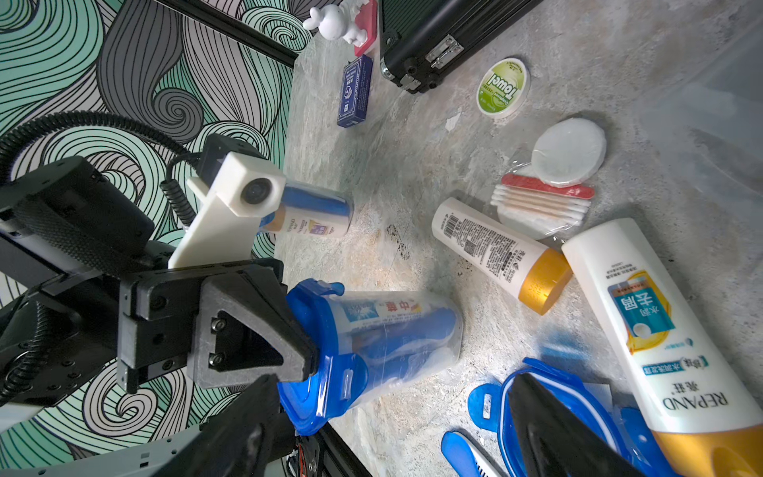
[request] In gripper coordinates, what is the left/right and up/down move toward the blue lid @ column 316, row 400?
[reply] Left by 4.2 cm and down by 6.0 cm.
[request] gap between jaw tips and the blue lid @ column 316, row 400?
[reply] About 8.1 cm.
